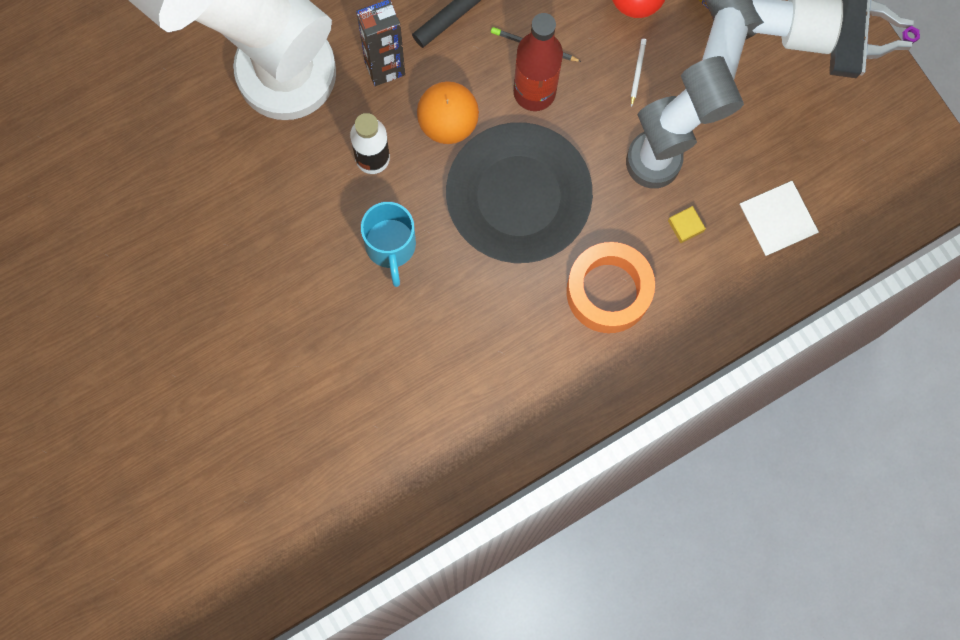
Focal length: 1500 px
Quick one: depth of pixel (622, 268)?
(A) 2.03 meters (B) 4.08 meters
A
Tell me if the bottle @ (538, 65) is beyond 1 meter from the camera.
(A) Yes (B) No
A
How far does the camera sit from pixel (698, 50)?
(A) 3.11 meters (B) 2.10 meters
B
Depth estimate for the box @ (381, 42), please.
(A) 1.27 meters (B) 0.82 meters (C) 0.54 meters (D) 1.95 meters
D
What's the camera's distance to the plate @ (519, 192)?
(A) 0.35 meters (B) 0.63 meters (C) 1.14 meters (D) 2.05 meters
D
What distance separates the block @ (686, 224) from the camera?
(A) 2.03 meters (B) 1.25 meters
A
What's the distance from my viewpoint to pixel (952, 66)?
(A) 4.23 meters (B) 2.95 meters
B
